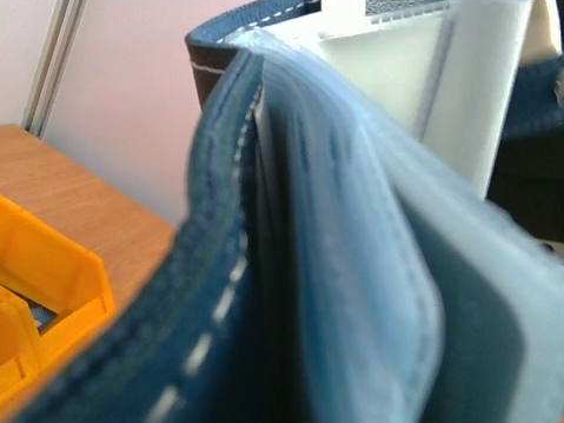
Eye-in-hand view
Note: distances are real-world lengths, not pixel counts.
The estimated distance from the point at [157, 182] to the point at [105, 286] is 35.3 centimetres.
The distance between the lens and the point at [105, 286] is 50.8 centimetres.
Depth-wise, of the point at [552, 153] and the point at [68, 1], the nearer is the point at [552, 153].
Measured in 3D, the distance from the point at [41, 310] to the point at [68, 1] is 53.8 centimetres.
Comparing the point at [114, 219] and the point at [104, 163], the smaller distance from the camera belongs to the point at [114, 219].
